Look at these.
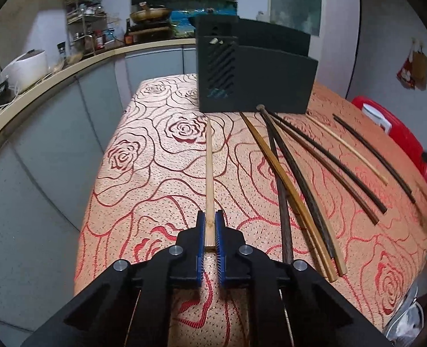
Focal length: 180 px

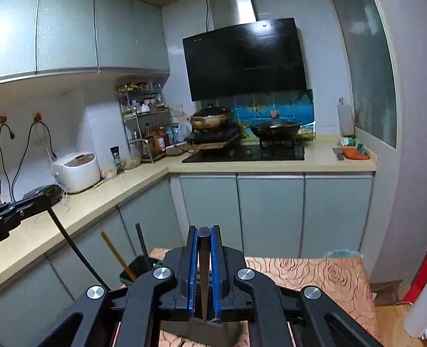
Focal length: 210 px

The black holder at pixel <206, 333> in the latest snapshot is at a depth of 30.1 centimetres.
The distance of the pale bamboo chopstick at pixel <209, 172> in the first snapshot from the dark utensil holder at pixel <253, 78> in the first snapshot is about 17.4 centimetres.
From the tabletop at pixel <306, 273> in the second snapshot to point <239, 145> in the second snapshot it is 114.2 centimetres.
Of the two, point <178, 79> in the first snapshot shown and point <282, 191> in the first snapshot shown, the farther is point <178, 79> in the first snapshot shown.
